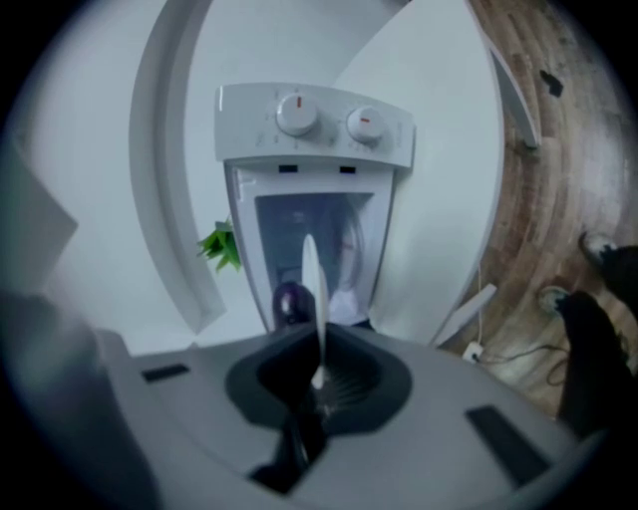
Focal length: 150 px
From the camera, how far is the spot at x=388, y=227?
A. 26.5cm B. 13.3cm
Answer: A. 26.5cm
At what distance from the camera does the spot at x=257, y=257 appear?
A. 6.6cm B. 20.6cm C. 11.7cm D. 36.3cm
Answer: B. 20.6cm
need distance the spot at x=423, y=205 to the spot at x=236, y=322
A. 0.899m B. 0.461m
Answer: A. 0.899m
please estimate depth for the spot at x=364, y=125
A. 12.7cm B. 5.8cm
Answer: A. 12.7cm
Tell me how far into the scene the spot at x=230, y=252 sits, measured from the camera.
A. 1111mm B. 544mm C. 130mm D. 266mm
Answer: D. 266mm
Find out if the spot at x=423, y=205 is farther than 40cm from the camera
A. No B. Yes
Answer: A. No
